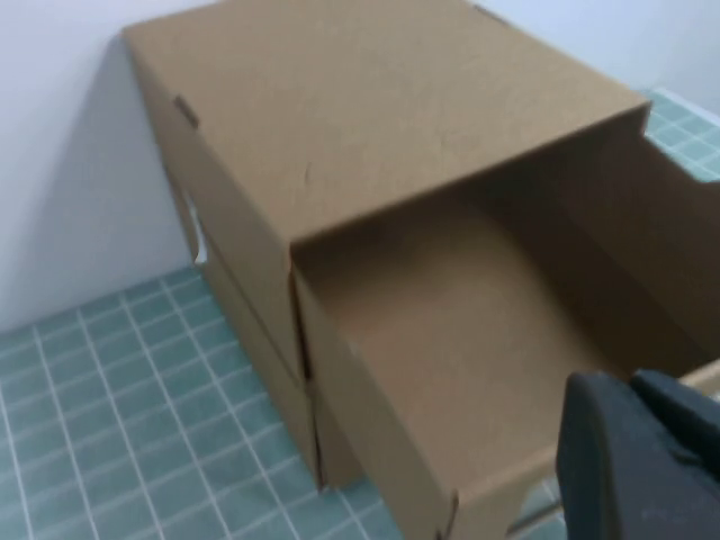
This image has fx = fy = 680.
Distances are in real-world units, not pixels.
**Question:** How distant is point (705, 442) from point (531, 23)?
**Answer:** Roughly 76.3 centimeters

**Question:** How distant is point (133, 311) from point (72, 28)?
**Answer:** Roughly 29.9 centimeters

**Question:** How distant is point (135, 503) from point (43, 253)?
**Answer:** Roughly 27.7 centimeters

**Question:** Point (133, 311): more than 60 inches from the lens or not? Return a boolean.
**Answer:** False

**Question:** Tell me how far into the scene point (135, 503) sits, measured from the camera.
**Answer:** Roughly 56.9 centimeters

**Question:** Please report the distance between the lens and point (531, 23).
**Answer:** Roughly 77.1 centimeters

